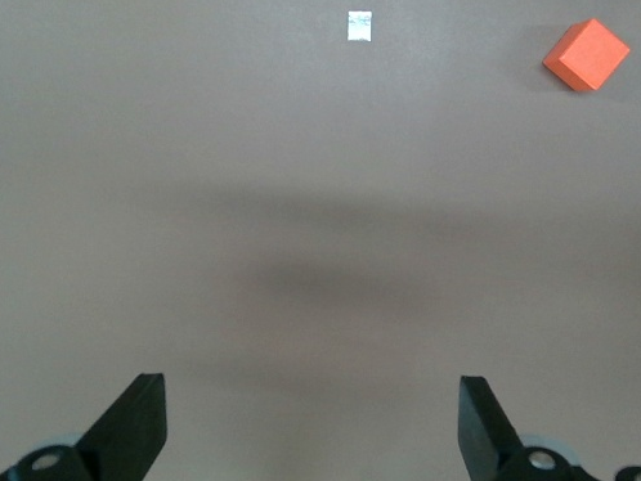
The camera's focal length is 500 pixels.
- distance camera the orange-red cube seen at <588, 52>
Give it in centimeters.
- 47.0 cm
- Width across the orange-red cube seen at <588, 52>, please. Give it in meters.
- 0.060 m
